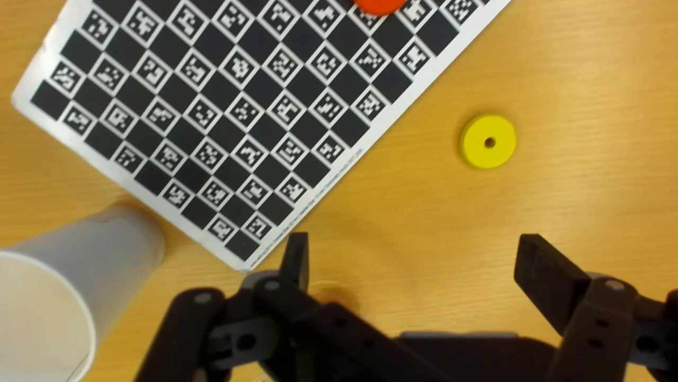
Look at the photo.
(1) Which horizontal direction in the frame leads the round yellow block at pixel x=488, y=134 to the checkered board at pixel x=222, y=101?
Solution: left
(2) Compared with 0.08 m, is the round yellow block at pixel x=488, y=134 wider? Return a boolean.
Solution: false
